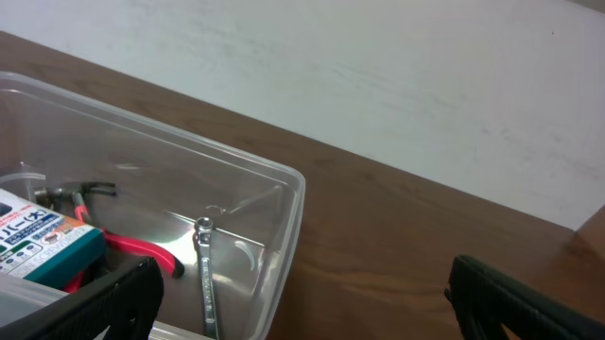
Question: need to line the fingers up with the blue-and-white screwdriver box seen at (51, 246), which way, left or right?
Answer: left

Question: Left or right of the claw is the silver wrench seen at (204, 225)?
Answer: left

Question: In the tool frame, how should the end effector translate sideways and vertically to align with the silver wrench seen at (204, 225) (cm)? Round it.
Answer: 11 centimetres left, 13 centimetres down

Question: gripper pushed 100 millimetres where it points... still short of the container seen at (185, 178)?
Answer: yes

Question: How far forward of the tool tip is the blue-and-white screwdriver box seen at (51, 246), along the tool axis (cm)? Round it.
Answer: around 10 centimetres

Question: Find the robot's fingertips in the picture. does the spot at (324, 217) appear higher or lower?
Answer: higher

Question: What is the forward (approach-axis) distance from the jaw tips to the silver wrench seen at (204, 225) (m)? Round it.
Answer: around 0.21 metres

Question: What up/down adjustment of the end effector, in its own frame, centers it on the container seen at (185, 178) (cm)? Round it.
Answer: 7 centimetres down

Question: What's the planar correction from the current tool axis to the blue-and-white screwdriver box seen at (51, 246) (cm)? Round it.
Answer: 18 centimetres left, 7 centimetres down

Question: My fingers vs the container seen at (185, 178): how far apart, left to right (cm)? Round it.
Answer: 12 centimetres left

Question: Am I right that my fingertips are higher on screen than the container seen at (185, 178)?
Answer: no

